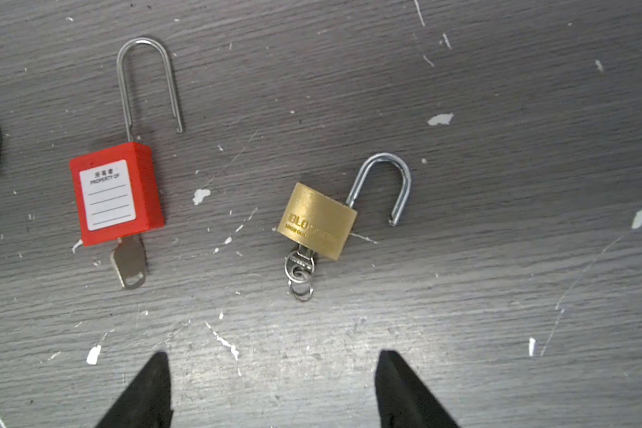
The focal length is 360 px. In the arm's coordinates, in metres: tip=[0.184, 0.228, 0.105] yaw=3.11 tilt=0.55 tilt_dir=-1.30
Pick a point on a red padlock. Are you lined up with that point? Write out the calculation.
Red padlock: at (116, 194)
Where the gripper would land: (306, 278)
Error right in the image ≈ -0.097 m
Error up in the image ≈ 0.043 m
Image right, in the arm's axes = (cos(yaw), sin(yaw)) = (cos(3.11), sin(3.11)) = (-1.000, 0.032)
Image up, in the arm's axes = (-sin(yaw), cos(yaw)) = (-0.032, -1.000)
Move = error right * image right + error up * image up = -0.097 * (-1.000, 0.032) + 0.043 * (-0.032, -1.000) = (0.096, -0.046) m
Target = tip + move = (0.184, 0.228) + (0.096, -0.046) = (0.280, 0.182) m
Length of the move = sqrt(0.096^2 + (-0.046)^2) = 0.106 m
Lined up (within 0.02 m)? 0.106 >= 0.02, so no
